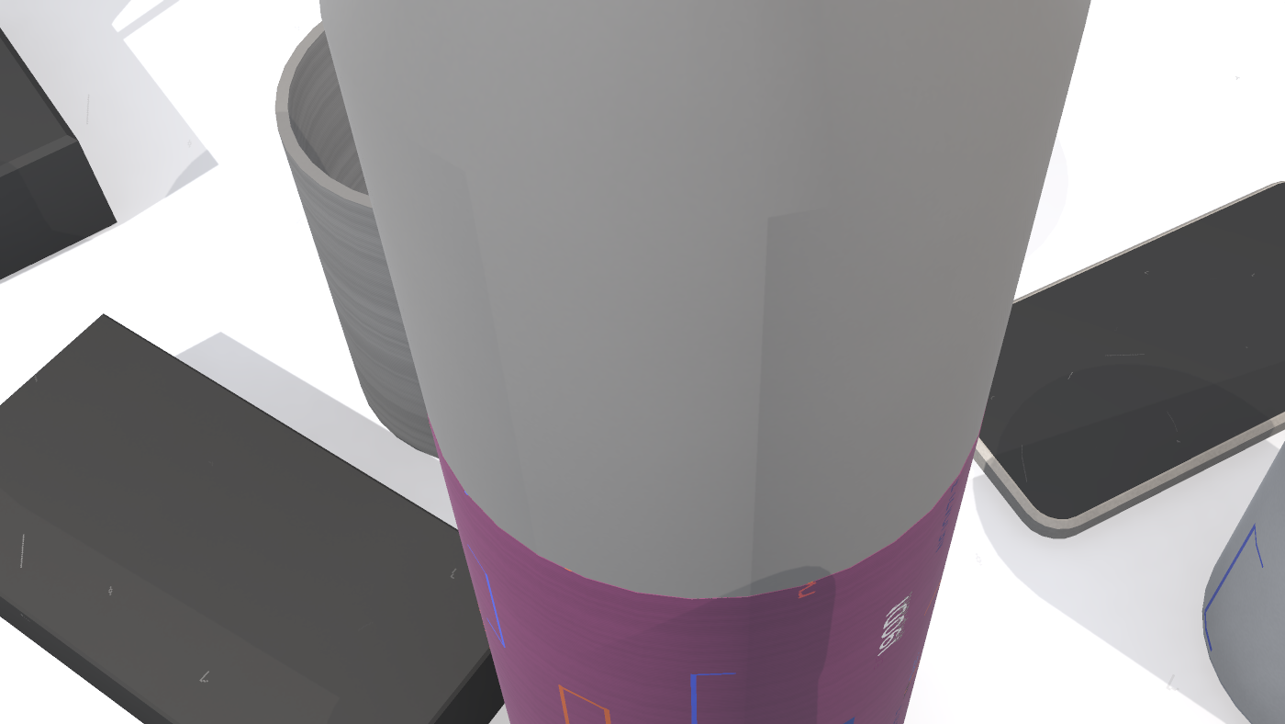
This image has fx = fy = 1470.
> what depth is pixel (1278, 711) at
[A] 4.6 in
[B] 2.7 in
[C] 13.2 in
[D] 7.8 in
C
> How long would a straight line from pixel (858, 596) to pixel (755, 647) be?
0.7 in
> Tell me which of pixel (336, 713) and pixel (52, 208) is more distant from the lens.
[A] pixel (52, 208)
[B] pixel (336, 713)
A
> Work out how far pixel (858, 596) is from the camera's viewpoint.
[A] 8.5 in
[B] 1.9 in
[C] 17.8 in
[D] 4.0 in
A
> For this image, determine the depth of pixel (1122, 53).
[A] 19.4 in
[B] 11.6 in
A
